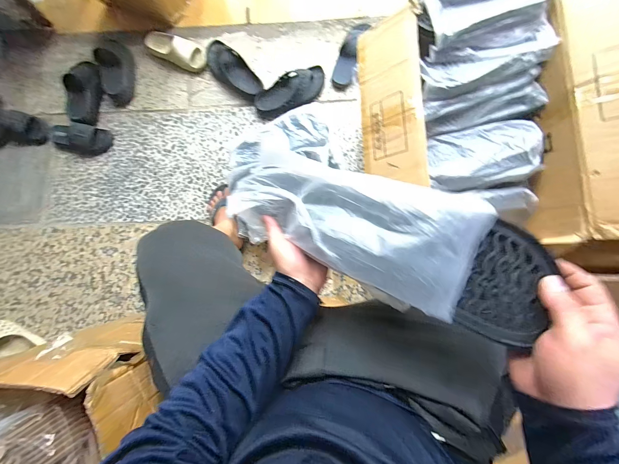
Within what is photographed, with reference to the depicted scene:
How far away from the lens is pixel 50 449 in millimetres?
388

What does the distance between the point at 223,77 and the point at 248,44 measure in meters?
0.16

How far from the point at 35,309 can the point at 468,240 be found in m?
1.26

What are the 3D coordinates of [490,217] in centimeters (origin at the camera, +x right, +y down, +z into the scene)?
(17.2, -1.4, 24.9)

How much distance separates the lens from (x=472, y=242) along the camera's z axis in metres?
0.25

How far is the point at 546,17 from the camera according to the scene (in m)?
0.59

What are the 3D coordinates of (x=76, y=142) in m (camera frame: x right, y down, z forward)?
(-0.808, -0.312, 0.907)

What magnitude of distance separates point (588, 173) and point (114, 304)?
130.9 cm

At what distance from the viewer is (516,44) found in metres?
0.61

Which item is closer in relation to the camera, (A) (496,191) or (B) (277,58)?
(A) (496,191)

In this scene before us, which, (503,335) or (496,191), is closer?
(503,335)

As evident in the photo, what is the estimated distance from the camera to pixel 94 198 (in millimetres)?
924

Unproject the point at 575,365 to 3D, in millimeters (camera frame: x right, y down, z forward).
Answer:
(205, 103, 202)

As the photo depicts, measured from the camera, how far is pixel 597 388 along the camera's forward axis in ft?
0.65

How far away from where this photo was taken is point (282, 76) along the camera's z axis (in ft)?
2.95

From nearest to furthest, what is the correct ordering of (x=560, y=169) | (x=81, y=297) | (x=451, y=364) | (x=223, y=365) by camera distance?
(x=223, y=365), (x=451, y=364), (x=560, y=169), (x=81, y=297)

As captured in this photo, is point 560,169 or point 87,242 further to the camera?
point 87,242

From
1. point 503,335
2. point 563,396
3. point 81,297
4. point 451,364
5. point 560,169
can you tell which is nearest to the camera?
point 563,396

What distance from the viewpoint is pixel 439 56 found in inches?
24.73

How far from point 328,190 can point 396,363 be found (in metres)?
0.25

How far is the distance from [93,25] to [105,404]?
4.666ft

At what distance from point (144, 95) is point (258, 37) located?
0.46 m

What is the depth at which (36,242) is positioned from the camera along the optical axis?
89.6 cm
